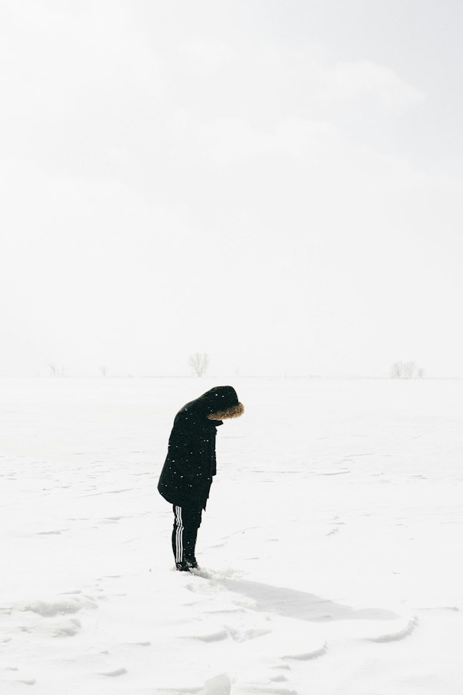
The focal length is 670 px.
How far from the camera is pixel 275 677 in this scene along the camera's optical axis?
10.5ft

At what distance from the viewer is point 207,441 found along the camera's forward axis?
17.8ft

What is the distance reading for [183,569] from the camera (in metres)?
5.22

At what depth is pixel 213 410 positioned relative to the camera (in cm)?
546

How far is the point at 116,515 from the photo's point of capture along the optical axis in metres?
7.50

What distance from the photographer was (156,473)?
1076cm

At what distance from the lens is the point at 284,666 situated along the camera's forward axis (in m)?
3.34

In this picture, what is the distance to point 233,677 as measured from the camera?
125 inches

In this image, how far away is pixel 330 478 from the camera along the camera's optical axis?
34.0 feet

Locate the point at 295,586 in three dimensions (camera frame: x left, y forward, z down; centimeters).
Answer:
(-48, 490, 181)
